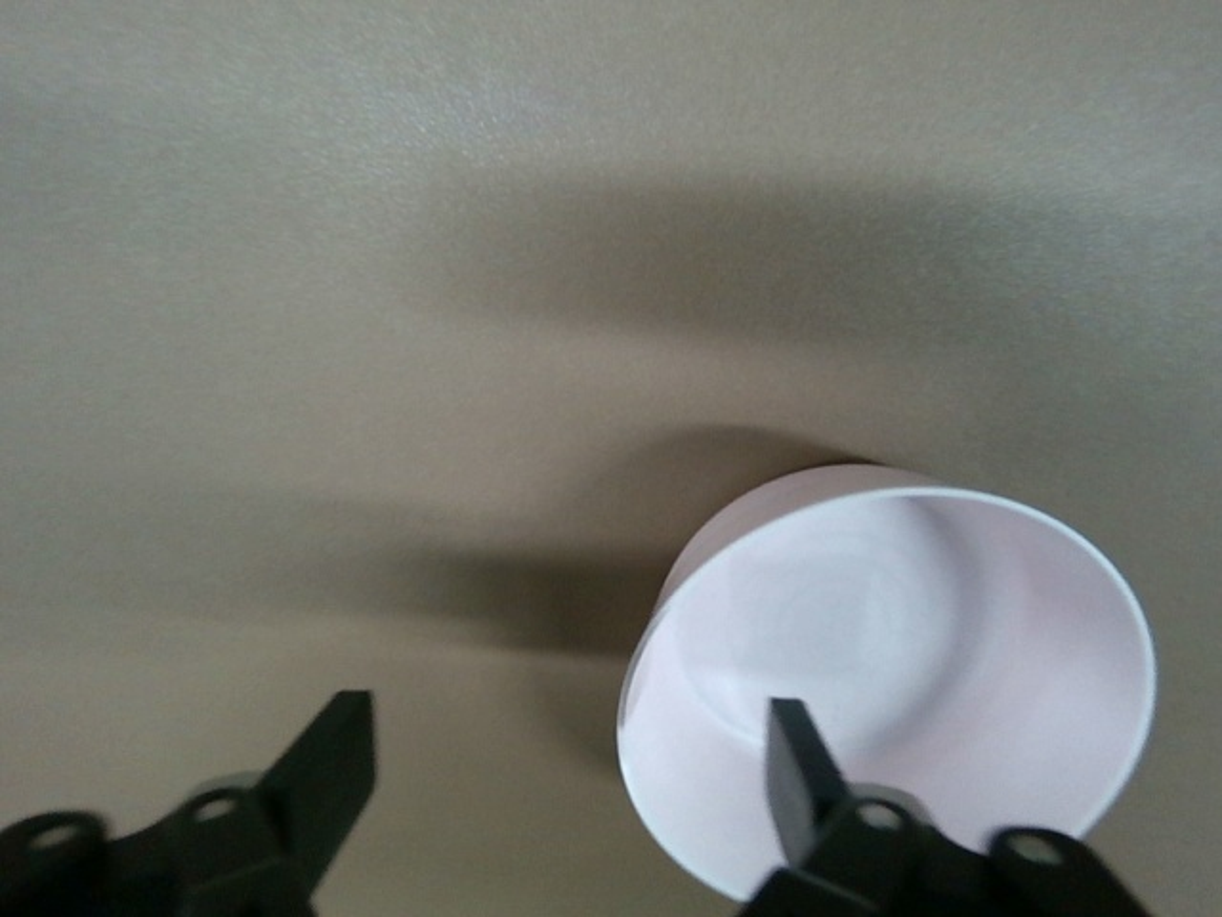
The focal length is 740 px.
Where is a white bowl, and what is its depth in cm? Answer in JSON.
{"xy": [965, 650], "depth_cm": 20.3}
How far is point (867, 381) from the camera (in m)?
0.185
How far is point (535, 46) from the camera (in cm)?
16.1
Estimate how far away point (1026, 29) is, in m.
0.160
